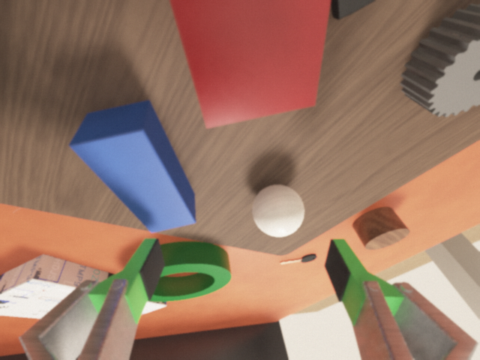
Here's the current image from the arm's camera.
L/R offset from the fingertips to the gear - 3.7 in right
L/R offset from the fingertips to the spot at pixel <84, 217> - 4.8 in left
L/R offset from the fingertips to the ball - 0.9 in right
L/R offset from the fingertips to the cylinder - 5.7 in right
